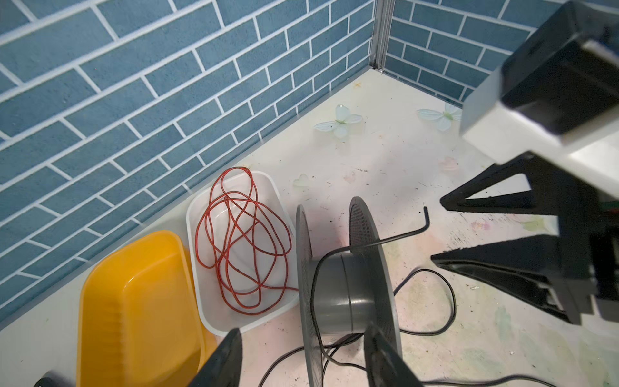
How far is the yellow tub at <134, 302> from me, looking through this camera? Close to 38 cm.
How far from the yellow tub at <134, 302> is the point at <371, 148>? approx 54 cm
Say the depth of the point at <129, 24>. I'd say 30 cm.
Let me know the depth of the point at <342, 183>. That's 45 cm.
